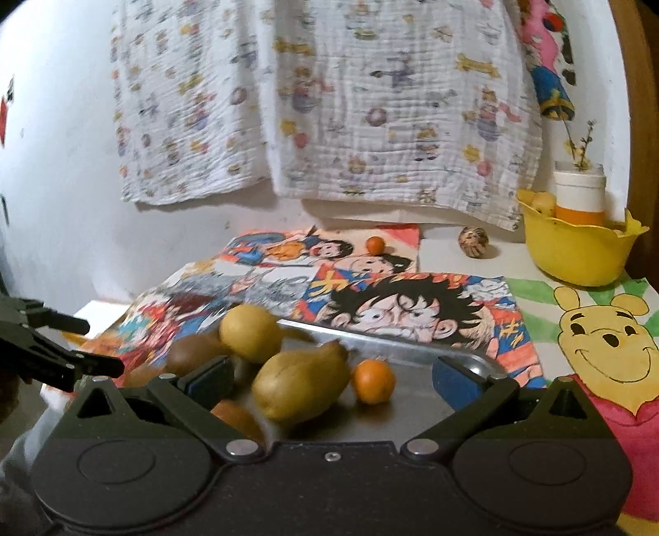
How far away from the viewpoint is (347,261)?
0.490 metres

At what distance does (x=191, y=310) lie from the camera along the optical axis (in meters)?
0.376

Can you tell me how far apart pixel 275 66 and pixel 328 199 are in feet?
0.837

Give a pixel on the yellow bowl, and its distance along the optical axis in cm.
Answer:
[577,252], 29.5 cm

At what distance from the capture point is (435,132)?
43.1 centimetres

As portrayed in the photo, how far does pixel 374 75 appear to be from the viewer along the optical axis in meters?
0.414

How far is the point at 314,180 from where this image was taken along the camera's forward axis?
0.501m

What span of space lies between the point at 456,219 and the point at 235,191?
44.9 cm

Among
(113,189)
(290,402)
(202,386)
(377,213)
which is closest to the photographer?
(202,386)

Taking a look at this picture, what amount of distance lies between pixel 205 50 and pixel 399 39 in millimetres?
401

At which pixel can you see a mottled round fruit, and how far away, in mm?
(474, 242), 432 mm

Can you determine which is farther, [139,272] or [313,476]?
[139,272]

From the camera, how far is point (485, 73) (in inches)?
13.67

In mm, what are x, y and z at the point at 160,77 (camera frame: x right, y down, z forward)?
(-406, -484, 514)

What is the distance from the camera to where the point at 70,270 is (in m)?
1.062

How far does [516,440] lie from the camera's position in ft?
0.164

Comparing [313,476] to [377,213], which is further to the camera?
[377,213]

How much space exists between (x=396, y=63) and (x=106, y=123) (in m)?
0.819

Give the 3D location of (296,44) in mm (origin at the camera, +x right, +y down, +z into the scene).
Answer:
(-63, -405, 403)
